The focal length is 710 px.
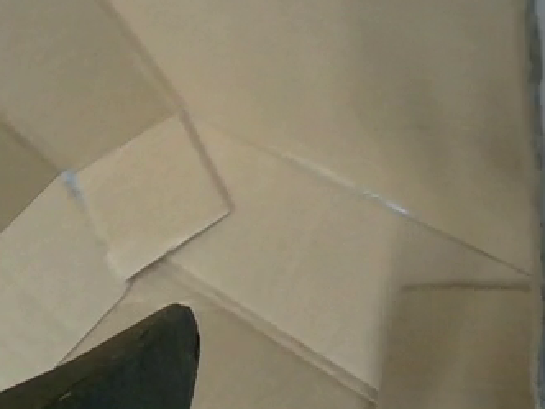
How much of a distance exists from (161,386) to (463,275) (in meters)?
0.133

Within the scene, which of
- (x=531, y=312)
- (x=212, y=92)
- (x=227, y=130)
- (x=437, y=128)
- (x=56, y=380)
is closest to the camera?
(x=56, y=380)

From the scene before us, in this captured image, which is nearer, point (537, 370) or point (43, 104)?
point (537, 370)

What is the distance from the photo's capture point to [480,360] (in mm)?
218

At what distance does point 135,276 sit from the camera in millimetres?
298

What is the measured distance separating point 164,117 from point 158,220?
4.6 centimetres

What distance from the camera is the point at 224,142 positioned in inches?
11.73

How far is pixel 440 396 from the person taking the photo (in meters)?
0.220

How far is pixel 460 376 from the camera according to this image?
8.63 inches

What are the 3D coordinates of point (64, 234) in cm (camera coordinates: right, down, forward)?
(-8.5, 1.3, 31.3)

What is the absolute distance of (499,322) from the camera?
0.221 metres

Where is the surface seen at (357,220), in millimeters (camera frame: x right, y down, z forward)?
(32, 6, 259)

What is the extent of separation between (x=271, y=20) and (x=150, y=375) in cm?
11.6

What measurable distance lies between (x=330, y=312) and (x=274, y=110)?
74 mm

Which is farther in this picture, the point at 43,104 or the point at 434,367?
the point at 43,104

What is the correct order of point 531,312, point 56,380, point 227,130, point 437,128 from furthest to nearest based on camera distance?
point 227,130, point 531,312, point 437,128, point 56,380

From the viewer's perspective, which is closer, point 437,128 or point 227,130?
point 437,128

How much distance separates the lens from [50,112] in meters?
0.292

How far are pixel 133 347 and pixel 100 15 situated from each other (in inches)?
6.93

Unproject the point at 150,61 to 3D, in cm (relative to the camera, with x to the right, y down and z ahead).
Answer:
(-4.6, -5.5, 28.5)

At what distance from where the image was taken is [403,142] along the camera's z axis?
0.703 ft

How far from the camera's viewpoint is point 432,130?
198 millimetres

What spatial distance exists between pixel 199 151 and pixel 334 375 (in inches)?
4.34
